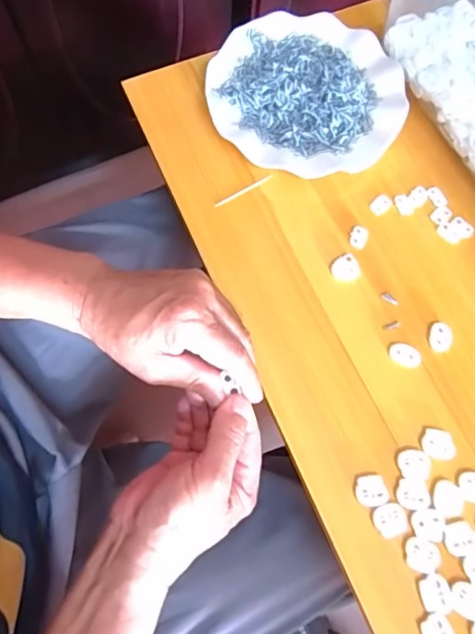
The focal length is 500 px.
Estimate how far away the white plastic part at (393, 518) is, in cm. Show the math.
Edges: (384, 504), (399, 537)
Real size ≈ 2.5 cm
Apparent size = sqrt((399 - 384)^2 + (537 - 504)^2) = 36 px
Depth = focal length * real size / apparent size = 500 * 2.5 / 36 = 34.7 cm
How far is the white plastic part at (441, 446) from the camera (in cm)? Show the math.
Edges: (420, 445), (455, 445)
Real size ≈ 2.5 cm
Apparent size = 455 - 420 = 35 px
Depth = focal length * real size / apparent size = 500 * 2.5 / 35 = 35.7 cm
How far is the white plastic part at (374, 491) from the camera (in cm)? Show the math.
Edges: (354, 491), (389, 491)
Real size ≈ 2.5 cm
Apparent size = 389 - 354 = 35 px
Depth = focal length * real size / apparent size = 500 * 2.5 / 35 = 35.7 cm
